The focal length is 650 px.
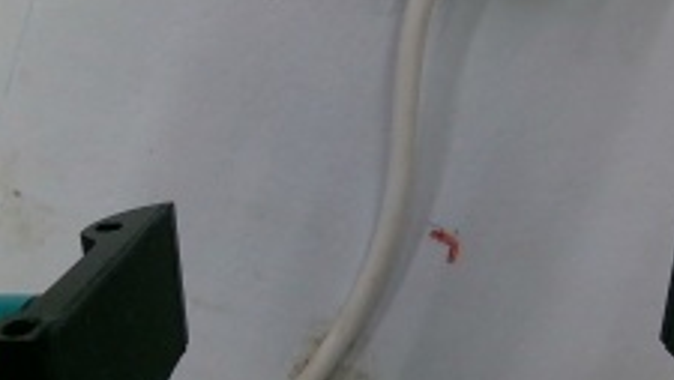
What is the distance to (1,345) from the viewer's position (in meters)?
0.069

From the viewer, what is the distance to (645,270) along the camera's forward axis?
182 mm

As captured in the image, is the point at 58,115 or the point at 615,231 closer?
the point at 615,231

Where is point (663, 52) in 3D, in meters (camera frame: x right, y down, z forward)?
(0.093, -0.039, 0.184)

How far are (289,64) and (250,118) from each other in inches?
0.80

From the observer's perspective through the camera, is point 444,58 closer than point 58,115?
Yes

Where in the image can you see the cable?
(393, 219)

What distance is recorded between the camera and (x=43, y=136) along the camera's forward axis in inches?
8.53

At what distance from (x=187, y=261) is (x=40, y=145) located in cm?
6.2

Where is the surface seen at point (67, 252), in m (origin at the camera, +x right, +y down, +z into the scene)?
(-0.087, 0.021, 0.213)

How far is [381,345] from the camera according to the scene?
0.194 meters

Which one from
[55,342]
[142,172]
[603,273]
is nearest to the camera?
[55,342]

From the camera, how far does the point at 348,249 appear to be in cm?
19.7

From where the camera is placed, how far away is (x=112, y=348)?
0.083 meters

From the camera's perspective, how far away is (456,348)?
0.190m

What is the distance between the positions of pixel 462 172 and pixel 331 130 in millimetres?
42

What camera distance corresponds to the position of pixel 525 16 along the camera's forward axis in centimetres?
19.1

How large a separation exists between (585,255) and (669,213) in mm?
26
